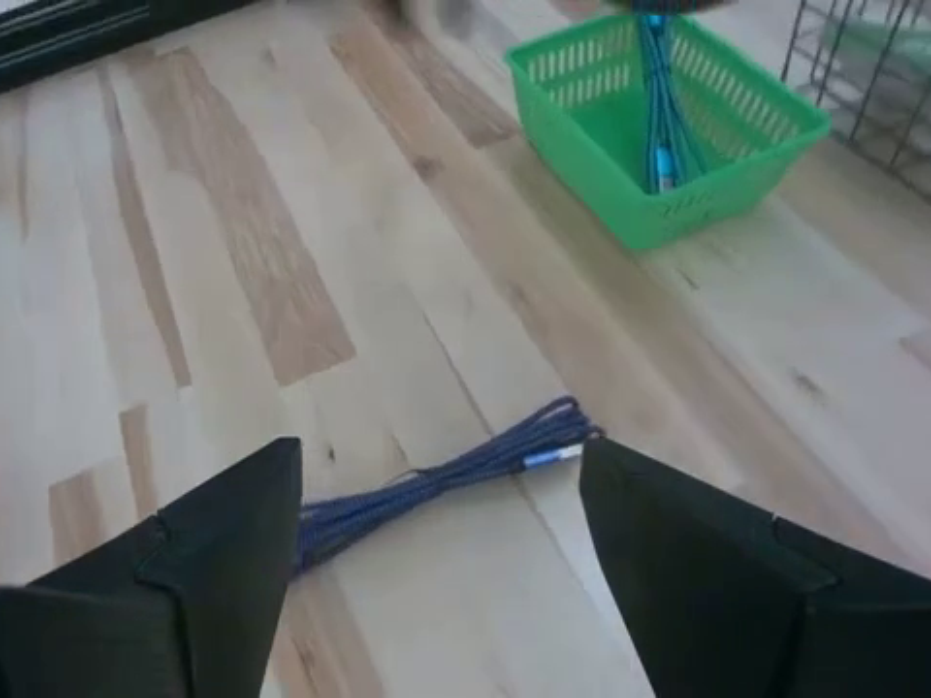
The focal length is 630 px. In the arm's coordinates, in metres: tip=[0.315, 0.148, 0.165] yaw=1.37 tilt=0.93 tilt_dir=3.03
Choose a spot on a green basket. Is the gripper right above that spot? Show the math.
Green basket: at (755, 125)
Going straight down, the gripper lands at: (464, 630)
Gap right in the image ≈ 0.182 m
Gap up in the image ≈ 0.255 m
Image right, in the arm's axes = (cos(yaw), sin(yaw)) = (cos(1.37), sin(1.37)) = (0.199, 0.980)
Image up, in the arm's axes = (-sin(yaw), cos(yaw)) = (-0.980, 0.199)
Move = gap right × image right + gap up × image up = 0.182 × (0.199, 0.980) + 0.255 × (-0.980, 0.199) = (-0.214, 0.229) m
Goal = tip + move = (0.315, 0.148) + (-0.214, 0.229) = (0.101, 0.377) m
Distance to move = √((-0.214)² + 0.229²) = 0.313 m
Lined up (within 0.02 m)? 0.313 ≥ 0.02, so no
